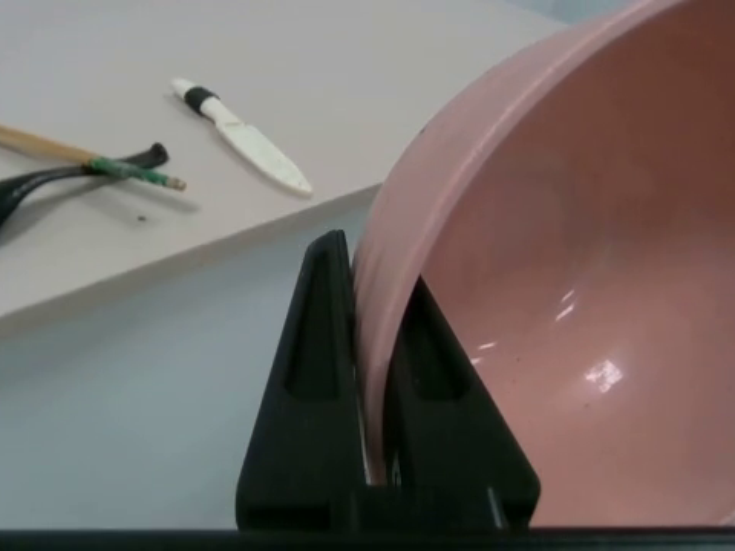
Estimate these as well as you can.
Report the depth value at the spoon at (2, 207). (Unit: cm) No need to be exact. I'd estimate 30 centimetres.
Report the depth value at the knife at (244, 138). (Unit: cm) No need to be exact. I'd estimate 41 centimetres.
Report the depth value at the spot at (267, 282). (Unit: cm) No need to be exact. I'd estimate 39 centimetres.
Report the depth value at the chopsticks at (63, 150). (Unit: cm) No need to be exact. I'd estimate 36 centimetres.
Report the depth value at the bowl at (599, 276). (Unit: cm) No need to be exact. I'd estimate 16 centimetres.
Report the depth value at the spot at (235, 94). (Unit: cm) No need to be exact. I'd estimate 50 centimetres.
